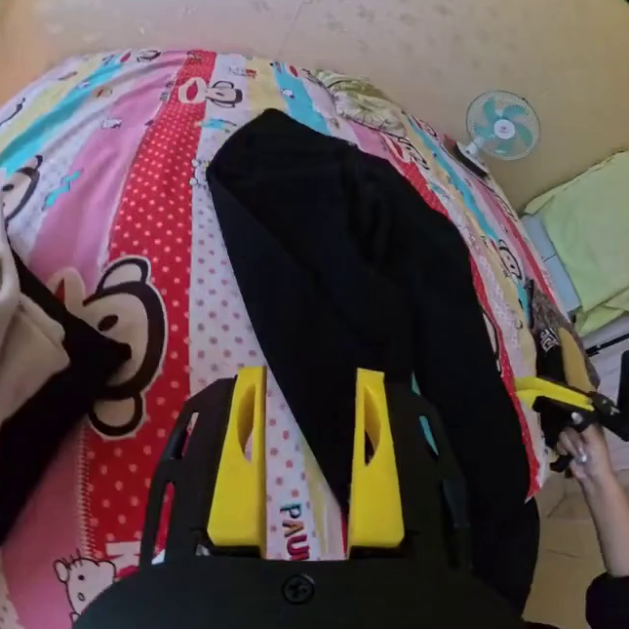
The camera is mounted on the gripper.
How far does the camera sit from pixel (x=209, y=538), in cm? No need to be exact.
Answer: Pixel (x=209, y=538) sits about 5 centimetres away.
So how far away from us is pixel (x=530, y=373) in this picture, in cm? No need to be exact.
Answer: Approximately 50 centimetres.
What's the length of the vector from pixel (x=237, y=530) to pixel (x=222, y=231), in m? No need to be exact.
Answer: roughly 0.32 metres
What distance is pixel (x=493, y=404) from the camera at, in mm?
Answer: Maybe 380 millimetres.
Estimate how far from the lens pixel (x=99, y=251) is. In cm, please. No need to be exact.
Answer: Close to 24 centimetres.
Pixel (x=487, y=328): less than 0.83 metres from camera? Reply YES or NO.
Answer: YES.
